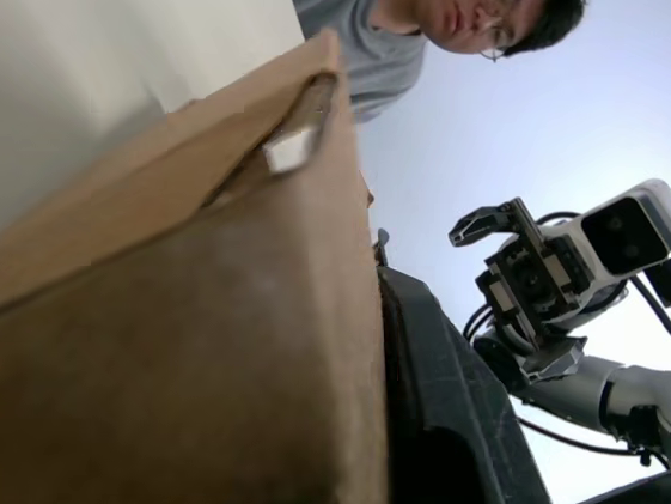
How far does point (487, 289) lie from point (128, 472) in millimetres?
300

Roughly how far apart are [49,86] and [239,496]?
0.105m

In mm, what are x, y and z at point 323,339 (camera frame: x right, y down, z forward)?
(-1, 10, 52)

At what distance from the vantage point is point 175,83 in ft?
0.559

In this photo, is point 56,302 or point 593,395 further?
point 593,395

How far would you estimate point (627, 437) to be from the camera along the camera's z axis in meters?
0.394

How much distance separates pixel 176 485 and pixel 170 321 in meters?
0.018

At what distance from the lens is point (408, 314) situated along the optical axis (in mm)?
74

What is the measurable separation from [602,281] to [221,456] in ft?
0.914

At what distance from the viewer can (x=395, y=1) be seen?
2.803 feet

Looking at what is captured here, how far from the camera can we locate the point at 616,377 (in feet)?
1.326

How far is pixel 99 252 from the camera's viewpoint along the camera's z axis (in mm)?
62

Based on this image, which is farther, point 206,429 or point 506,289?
point 506,289

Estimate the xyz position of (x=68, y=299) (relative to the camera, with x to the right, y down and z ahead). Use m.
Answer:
(-0.030, 0.005, 0.051)

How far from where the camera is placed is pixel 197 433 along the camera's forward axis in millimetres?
50

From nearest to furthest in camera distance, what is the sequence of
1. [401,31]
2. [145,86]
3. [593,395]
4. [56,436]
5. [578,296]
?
[56,436] < [145,86] < [578,296] < [593,395] < [401,31]

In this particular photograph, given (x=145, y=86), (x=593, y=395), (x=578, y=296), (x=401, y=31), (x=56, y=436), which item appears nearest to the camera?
(x=56, y=436)

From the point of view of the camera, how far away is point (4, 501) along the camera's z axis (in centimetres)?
5.0

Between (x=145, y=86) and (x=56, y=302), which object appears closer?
(x=56, y=302)

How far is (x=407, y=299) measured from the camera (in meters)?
0.077

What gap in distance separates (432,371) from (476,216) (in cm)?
23.7

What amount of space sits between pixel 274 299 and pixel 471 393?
31 millimetres

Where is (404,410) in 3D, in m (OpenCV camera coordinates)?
(0.009, 0.021, 0.062)
